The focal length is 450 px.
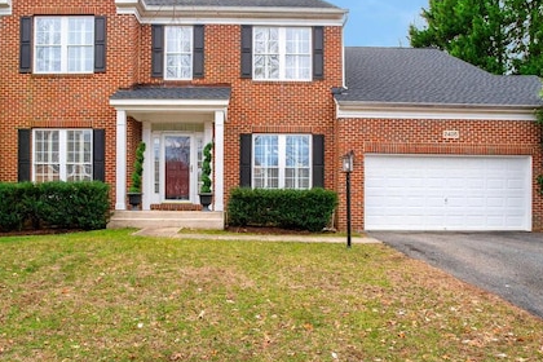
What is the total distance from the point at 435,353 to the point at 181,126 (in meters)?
9.71

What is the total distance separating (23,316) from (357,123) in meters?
8.98

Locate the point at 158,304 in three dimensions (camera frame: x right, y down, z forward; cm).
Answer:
(-134, 145, 530)

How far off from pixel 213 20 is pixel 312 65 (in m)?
3.04

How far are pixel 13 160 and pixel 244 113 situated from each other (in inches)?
251

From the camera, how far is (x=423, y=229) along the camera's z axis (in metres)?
11.9

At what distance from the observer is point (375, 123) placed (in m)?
11.8

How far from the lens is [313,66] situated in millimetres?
12409

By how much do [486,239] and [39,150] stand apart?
11.5m

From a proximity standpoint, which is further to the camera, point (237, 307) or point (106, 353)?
point (237, 307)

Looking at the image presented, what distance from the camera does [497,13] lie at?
2306 cm

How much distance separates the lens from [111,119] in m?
11.9

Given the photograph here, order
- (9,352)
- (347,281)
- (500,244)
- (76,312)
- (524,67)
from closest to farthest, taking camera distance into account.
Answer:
(9,352) → (76,312) → (347,281) → (500,244) → (524,67)

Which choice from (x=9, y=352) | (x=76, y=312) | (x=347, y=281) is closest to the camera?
(x=9, y=352)

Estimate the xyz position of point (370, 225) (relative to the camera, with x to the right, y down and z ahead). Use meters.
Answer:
(2.58, 1.15, 11.79)

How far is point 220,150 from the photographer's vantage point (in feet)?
38.5

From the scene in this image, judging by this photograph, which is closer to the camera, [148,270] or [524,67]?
[148,270]

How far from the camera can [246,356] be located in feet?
13.7

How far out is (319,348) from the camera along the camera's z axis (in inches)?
171

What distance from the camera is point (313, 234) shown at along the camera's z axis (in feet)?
35.2

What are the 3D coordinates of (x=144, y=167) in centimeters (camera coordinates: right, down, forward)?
(-357, -39, 1236)

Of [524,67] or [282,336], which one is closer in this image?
[282,336]

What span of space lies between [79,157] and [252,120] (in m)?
4.81
